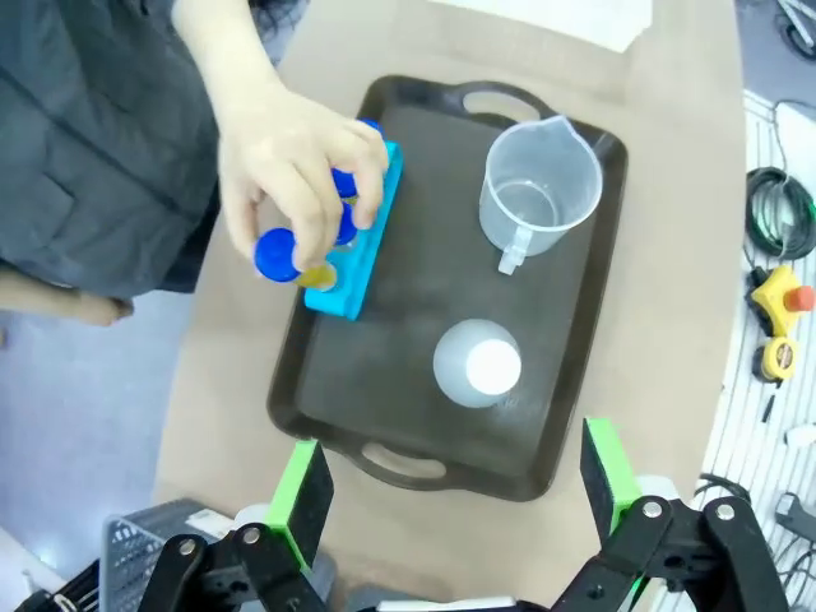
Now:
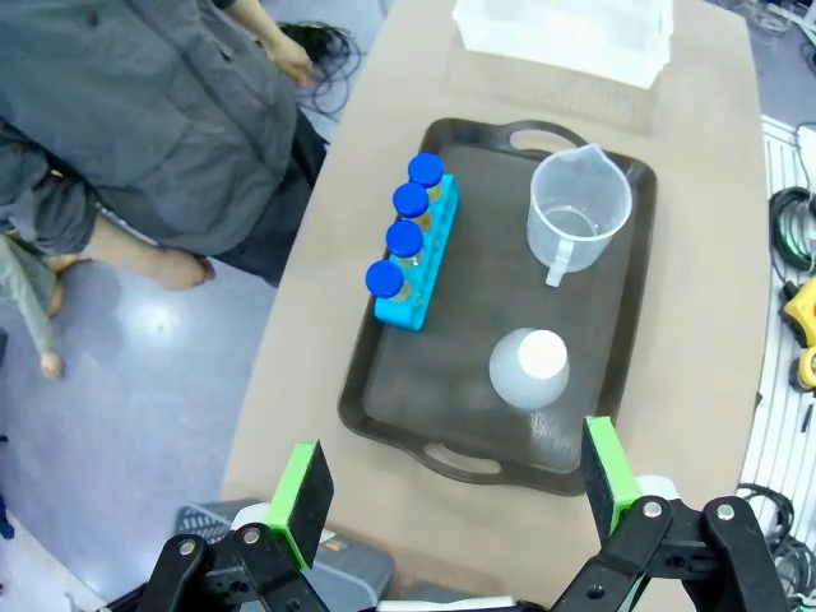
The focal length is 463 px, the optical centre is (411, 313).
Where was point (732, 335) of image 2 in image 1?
[700, 329]
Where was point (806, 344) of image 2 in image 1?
[772, 333]
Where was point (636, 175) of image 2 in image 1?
[605, 148]
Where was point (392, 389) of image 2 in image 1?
[326, 383]
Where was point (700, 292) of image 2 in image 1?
[668, 281]
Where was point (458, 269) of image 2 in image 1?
[400, 249]
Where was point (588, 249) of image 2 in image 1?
[548, 235]
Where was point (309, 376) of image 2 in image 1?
[236, 367]
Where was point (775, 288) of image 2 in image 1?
[743, 272]
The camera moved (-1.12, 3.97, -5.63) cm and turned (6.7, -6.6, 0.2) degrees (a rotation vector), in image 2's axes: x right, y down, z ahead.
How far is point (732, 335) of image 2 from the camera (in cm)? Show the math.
Match in image 1: (700, 329)
Lens distortion: too large to triangulate
Estimated depth: about 45.5 cm
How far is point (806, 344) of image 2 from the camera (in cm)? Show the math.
Match in image 1: (772, 333)
Lens distortion: too large to triangulate
Estimated depth: about 53.2 cm
